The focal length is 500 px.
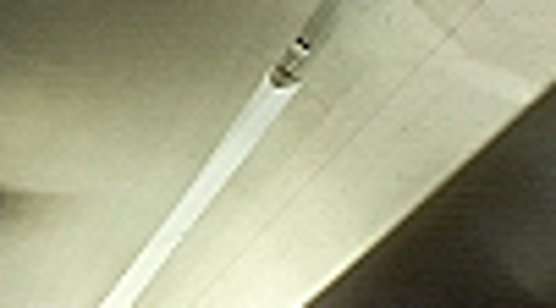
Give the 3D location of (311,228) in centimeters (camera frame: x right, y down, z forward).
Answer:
(5.8, 13.0, 87.6)

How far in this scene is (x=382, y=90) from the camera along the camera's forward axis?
786 mm

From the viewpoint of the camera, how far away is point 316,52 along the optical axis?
795 mm

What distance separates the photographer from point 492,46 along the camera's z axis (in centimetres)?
70.0

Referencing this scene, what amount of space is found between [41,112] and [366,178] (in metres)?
0.669

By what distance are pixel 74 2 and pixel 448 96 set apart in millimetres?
666

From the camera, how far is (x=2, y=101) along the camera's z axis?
191 millimetres

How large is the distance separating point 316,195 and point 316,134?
107 millimetres

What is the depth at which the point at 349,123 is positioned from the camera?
81.5cm

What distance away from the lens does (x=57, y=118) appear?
22.4 cm

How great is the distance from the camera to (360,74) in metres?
0.790

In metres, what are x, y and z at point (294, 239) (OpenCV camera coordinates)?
(0.030, 0.152, 0.892)

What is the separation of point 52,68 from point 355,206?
69.7cm

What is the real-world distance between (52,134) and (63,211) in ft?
0.307

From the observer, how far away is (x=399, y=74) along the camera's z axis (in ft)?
2.516

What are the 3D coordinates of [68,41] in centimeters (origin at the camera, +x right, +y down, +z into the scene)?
(-8.0, -4.3, 19.0)

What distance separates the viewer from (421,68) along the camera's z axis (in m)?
0.751
